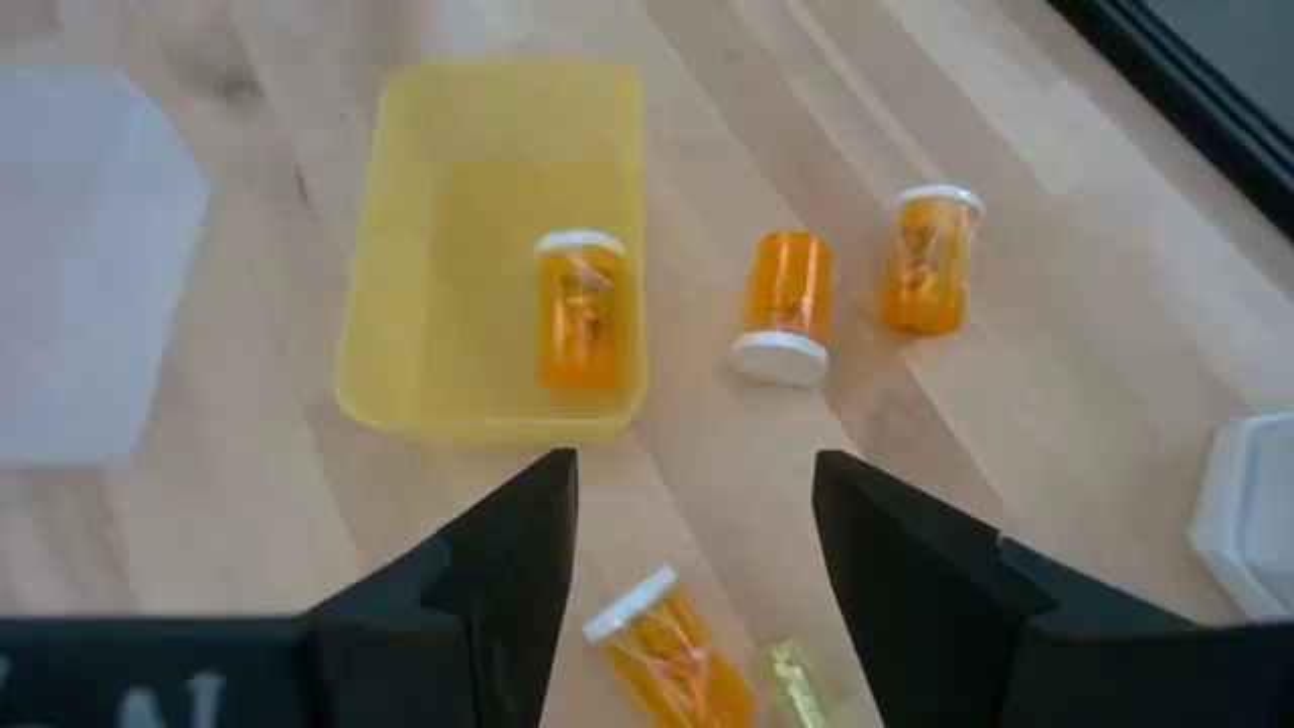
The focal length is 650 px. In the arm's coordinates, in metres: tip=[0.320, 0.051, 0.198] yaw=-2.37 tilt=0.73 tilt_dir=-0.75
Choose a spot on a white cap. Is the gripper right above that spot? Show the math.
White cap: pixel (779, 356)
Going straight down, the gripper lands at: (686, 563)
Error right in the picture ≈ 0.045 m
Error up in the picture ≈ 0.093 m
Picture right, in the arm's axes = (cos(yaw), sin(yaw)) = (cos(-2.37), sin(-2.37)) = (-0.717, -0.697)
Picture up, in the arm's axes = (-sin(yaw), cos(yaw)) = (0.697, -0.717)
Move = error right × picture right + error up × picture up = 0.045 × (-0.717, -0.697) + 0.093 × (0.697, -0.717) = (0.033, -0.098) m
Target = tip + move = (0.320, 0.051) + (0.033, -0.098) = (0.353, -0.047) m
Distance to move = √(0.033² + (-0.098)²) = 0.103 m
Lined up (within 0.02 m)? 0.103 ≥ 0.02, so no
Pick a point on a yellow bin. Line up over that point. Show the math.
Yellow bin: pixel (510, 138)
Going straight down, the gripper lands at: (686, 563)
Error right in the picture ≈ -0.094 m
Error up in the picture ≈ 0.224 m
Picture right, in the arm's axes = (cos(yaw), sin(yaw)) = (cos(-2.37), sin(-2.37)) = (-0.717, -0.697)
Picture up, in the arm's axes = (-sin(yaw), cos(yaw)) = (0.697, -0.717)
Move = error right × picture right + error up × picture up = -0.094 × (-0.717, -0.697) + 0.224 × (0.697, -0.717) = (0.224, -0.095) m
Target = tip + move = (0.320, 0.051) + (0.224, -0.095) = (0.544, -0.044) m
Distance to move = √(0.224² + (-0.095)²) = 0.243 m
Lined up already (within 0.02 m)? 0.243 ≥ 0.02, so no
